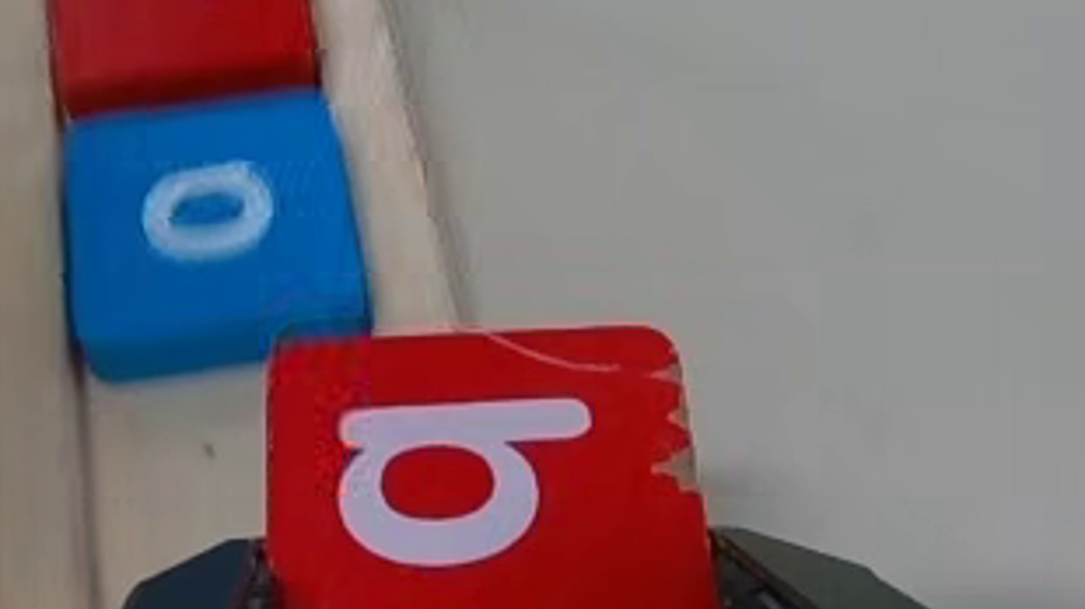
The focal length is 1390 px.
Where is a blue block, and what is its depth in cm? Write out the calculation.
Location: (211, 215)
Edges: (68, 255), (352, 214)
Span in the image = sqrt((352 - 68)^2 + (255 - 214)^2) = 287 px
Actual span: about 3.1 cm
Depth = focal length * actual span / span in the image = 1390 * 3.1 / 287 = 15.0 cm
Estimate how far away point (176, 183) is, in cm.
15.2
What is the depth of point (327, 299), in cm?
14.4
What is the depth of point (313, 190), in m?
0.150
